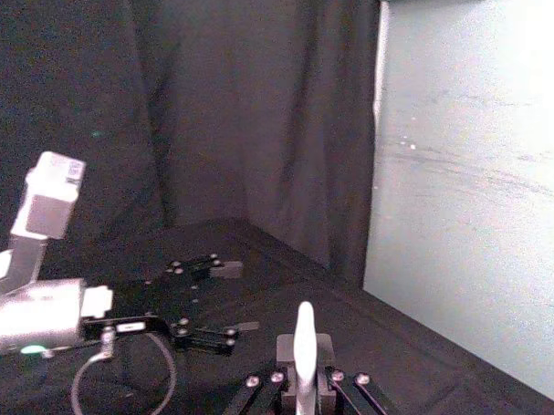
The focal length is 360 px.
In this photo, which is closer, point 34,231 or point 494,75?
point 34,231

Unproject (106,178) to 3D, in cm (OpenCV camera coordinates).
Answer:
(-32.9, -5.6, 69.2)

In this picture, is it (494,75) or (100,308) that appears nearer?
(100,308)

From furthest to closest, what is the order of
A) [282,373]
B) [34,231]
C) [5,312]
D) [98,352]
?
[98,352], [5,312], [34,231], [282,373]

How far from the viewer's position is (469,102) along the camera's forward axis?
2.227ft

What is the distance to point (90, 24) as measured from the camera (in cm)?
60.2

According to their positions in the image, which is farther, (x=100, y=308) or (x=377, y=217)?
(x=377, y=217)

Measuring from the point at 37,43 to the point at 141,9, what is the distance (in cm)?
17.7

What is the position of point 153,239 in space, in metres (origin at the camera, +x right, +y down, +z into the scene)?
(-0.258, 0.067, 0.753)

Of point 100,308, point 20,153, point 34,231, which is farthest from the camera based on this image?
point 20,153

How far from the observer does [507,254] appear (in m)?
0.672

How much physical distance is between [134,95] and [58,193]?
51.4 centimetres

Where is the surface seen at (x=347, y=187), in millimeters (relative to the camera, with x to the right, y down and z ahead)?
(172, -49, 882)

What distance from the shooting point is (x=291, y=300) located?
1.795 feet

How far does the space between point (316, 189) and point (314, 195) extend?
1.7cm

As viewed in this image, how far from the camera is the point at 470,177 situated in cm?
70.3

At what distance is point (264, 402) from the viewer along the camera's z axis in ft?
0.378

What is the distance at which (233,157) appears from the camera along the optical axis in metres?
0.820

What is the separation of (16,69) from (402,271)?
0.875 meters

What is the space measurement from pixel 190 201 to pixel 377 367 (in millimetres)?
545

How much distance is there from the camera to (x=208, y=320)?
506 millimetres

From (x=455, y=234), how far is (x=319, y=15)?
54.5 cm

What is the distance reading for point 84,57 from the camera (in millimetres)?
612
